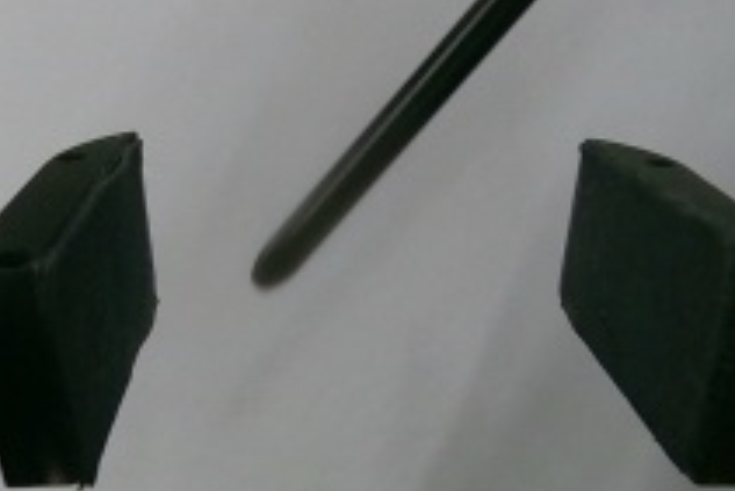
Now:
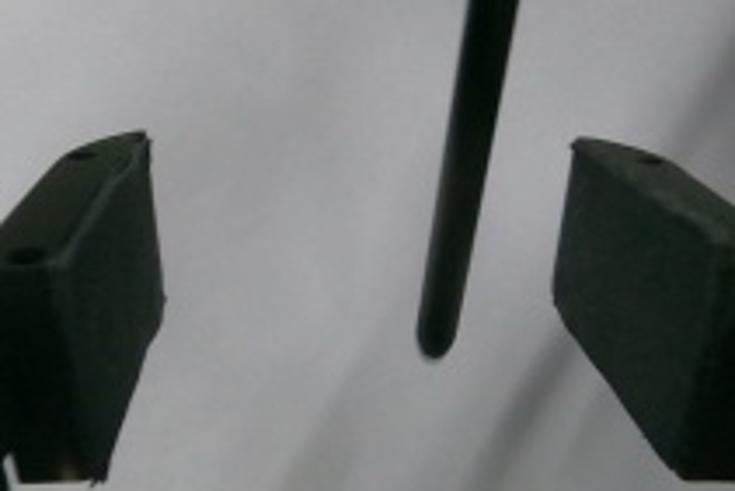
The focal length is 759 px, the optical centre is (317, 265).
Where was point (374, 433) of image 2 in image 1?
hidden
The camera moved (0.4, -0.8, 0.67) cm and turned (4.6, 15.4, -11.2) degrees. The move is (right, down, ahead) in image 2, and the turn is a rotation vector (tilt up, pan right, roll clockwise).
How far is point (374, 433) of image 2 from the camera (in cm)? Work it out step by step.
Match in image 1: hidden, so can't triangulate
Depth by eye ~ 15.3 cm
